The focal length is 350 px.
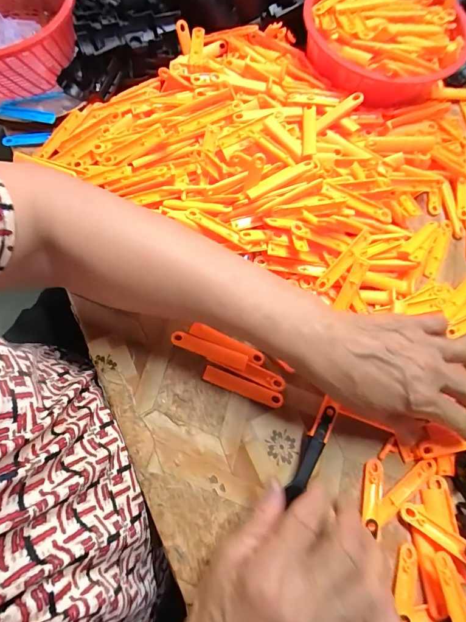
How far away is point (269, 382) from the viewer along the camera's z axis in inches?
12.90

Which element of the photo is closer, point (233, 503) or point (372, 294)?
point (233, 503)

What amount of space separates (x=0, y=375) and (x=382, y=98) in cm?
44.1

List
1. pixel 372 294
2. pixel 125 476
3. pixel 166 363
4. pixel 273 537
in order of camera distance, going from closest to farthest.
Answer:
pixel 273 537, pixel 125 476, pixel 166 363, pixel 372 294

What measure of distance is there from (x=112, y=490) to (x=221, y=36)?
493 mm

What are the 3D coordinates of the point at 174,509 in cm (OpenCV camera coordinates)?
(-4.9, 16.4, 29.3)

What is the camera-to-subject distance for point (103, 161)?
1.284 feet

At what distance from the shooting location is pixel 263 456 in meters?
0.311

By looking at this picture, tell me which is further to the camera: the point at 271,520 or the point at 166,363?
the point at 166,363

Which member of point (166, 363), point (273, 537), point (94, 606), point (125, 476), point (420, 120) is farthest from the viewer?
point (420, 120)

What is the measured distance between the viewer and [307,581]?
215 millimetres

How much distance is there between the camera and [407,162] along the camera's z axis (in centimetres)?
39.4

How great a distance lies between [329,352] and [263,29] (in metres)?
0.405

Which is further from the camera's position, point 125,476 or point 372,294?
point 372,294

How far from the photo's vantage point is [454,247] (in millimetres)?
394

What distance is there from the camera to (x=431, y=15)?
0.393 metres

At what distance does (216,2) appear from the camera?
1.320 ft

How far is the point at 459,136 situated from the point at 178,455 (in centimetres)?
48.6

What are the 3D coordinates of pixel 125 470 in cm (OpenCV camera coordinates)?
(-8.9, 13.2, 29.1)

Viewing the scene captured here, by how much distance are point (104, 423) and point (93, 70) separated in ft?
1.283

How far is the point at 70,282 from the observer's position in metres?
0.265

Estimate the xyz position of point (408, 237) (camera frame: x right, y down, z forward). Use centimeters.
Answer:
(18.9, -7.9, 38.2)

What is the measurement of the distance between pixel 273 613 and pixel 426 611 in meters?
0.156
